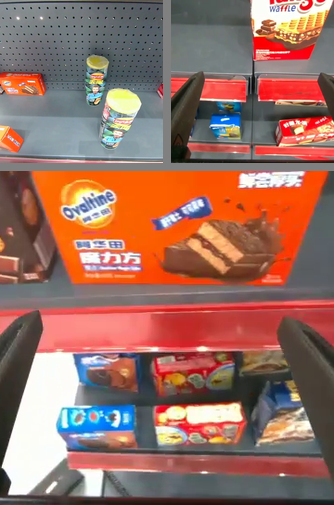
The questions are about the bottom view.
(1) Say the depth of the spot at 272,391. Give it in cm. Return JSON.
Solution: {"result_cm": 44.4}
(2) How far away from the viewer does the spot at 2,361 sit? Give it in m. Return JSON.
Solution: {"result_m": 0.088}
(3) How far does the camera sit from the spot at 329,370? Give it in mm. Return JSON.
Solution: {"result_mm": 97}
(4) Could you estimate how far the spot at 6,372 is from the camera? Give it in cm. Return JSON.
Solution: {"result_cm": 8.7}
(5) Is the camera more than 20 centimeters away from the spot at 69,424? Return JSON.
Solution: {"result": true}
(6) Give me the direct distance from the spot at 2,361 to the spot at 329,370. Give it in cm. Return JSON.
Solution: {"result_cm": 10.0}
